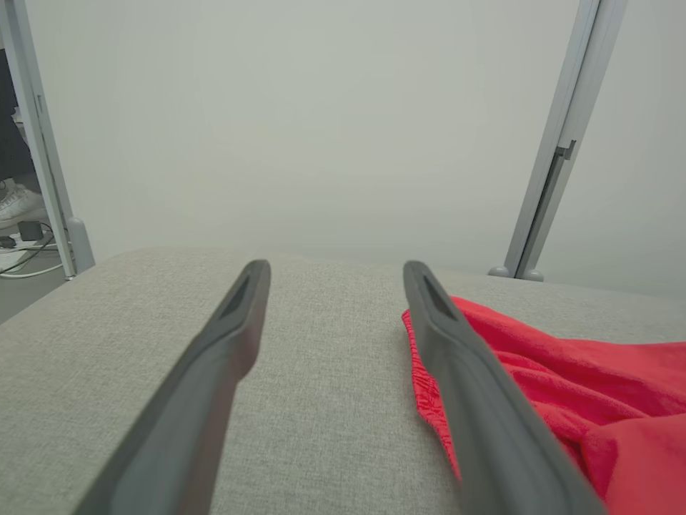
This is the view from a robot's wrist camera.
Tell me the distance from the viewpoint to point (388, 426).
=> approximately 9.2 inches
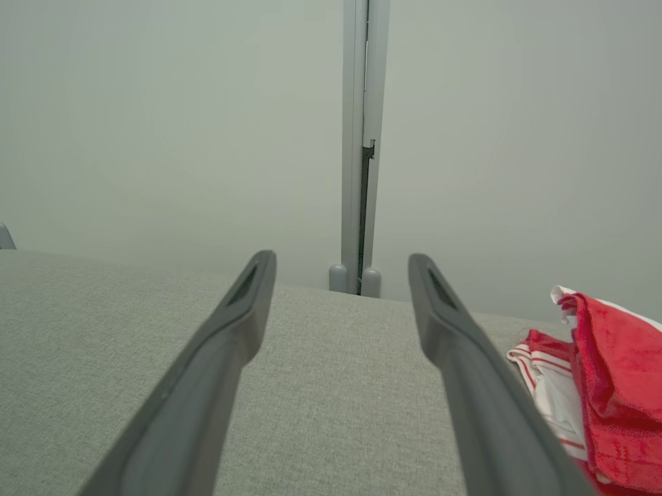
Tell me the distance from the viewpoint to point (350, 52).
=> approximately 21.1 inches
